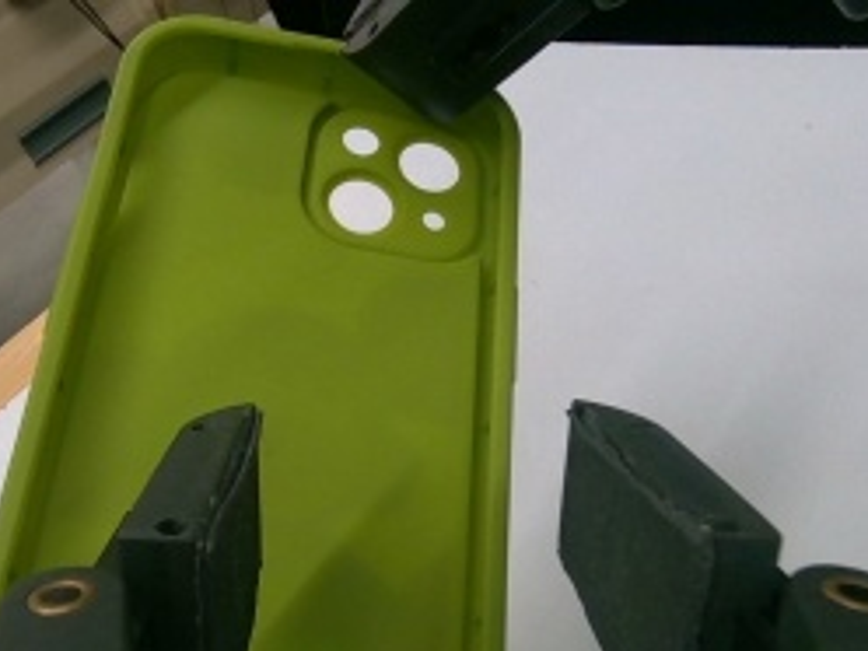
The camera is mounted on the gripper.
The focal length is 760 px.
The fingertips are 0.143 m off the tabletop.
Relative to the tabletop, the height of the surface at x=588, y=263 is 0.000 m.
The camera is 0.229 m above the tabletop.
